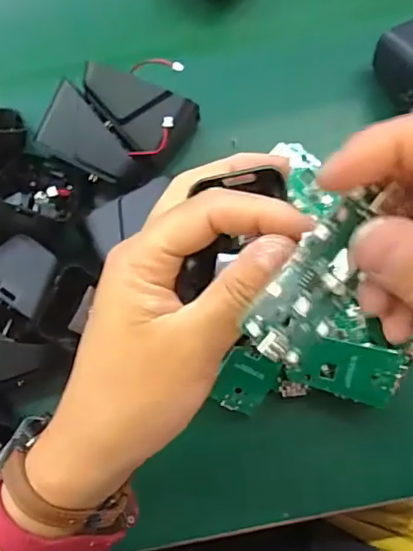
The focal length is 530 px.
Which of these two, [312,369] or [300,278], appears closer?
[300,278]

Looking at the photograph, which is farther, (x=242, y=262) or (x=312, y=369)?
(x=312, y=369)

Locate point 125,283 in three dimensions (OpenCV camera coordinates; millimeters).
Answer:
(-30, 4, 192)

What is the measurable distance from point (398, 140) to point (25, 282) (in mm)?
187

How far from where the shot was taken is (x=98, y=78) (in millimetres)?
311

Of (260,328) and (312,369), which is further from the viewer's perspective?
(312,369)

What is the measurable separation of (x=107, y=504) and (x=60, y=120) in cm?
20.6

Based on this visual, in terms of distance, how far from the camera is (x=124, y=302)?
0.19 meters

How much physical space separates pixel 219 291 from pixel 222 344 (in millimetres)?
19

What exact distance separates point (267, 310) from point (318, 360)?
15.7 centimetres

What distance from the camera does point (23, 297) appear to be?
261 mm

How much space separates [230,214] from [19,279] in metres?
0.13

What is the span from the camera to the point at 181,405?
7.53 inches

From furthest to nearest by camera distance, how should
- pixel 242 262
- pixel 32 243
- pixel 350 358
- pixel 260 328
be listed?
1. pixel 350 358
2. pixel 32 243
3. pixel 242 262
4. pixel 260 328

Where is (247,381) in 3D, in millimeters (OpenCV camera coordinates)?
(23, 63, 309)

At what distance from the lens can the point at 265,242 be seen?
0.19m

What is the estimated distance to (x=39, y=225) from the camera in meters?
0.28

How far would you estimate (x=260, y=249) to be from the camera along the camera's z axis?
0.631ft

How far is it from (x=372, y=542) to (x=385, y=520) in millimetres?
21

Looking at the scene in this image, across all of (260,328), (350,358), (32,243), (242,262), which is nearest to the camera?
(260,328)

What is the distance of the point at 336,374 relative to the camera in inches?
12.17

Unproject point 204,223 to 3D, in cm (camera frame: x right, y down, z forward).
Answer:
(-0.1, -1.8, 19.4)

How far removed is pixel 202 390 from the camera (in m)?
0.20
